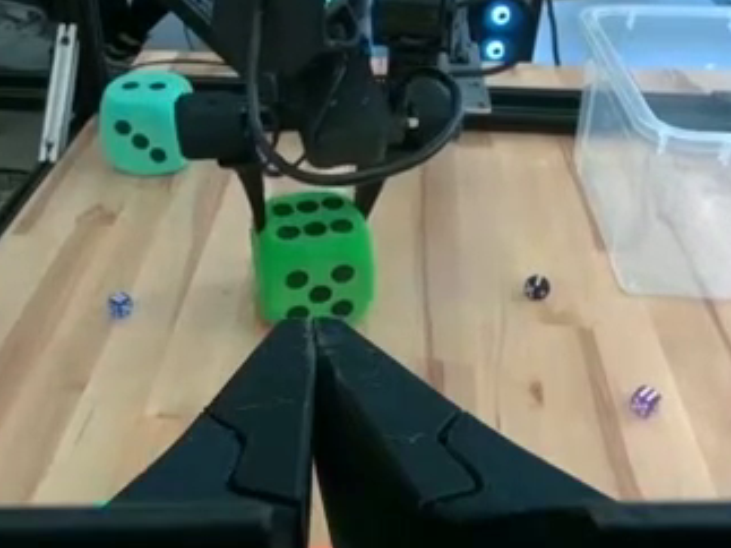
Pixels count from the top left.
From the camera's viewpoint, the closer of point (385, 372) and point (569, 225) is point (385, 372).
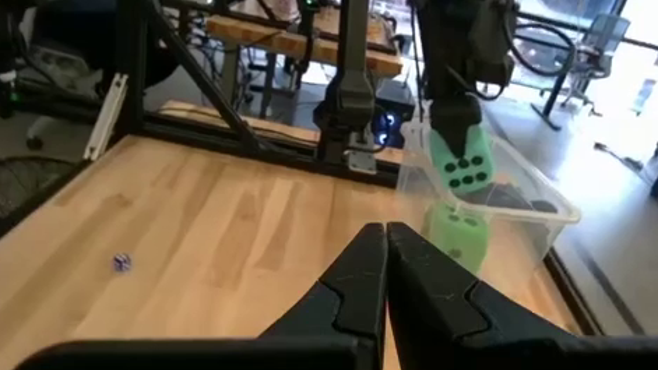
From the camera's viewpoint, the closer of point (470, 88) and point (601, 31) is point (470, 88).
